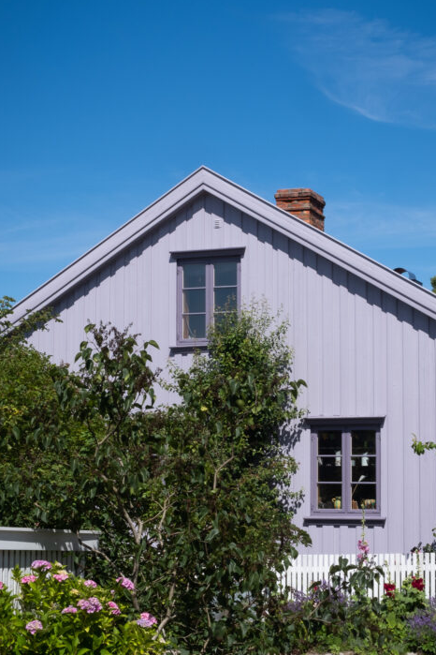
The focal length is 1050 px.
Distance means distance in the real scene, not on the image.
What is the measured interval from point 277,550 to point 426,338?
376 inches

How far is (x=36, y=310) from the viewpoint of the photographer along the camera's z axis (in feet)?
65.2

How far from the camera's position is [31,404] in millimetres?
12068

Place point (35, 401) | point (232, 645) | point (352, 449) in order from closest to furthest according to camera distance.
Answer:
point (232, 645)
point (35, 401)
point (352, 449)

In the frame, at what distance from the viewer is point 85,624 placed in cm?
682

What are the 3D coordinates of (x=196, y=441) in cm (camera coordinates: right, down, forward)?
(-18, 92, 843)

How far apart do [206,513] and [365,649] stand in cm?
612

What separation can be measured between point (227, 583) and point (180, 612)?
0.54 metres

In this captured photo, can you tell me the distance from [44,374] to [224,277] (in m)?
6.49

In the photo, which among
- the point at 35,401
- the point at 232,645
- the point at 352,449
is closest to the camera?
the point at 232,645

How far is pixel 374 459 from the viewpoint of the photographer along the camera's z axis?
57.2 feet

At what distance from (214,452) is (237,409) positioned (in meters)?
0.45

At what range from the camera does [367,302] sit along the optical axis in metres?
17.7

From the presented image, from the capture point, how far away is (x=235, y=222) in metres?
18.9

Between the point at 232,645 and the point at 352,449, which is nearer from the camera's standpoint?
the point at 232,645

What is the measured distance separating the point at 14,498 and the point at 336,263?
29.9 feet

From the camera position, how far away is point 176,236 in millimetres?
19331

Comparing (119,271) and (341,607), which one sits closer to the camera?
(341,607)

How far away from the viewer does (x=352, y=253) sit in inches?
693

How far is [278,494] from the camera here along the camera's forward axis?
1766cm

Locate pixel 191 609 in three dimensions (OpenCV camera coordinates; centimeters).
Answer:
(-21, 217, 807)

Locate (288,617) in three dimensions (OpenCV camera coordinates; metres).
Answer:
(0.54, 2.23, 8.06)
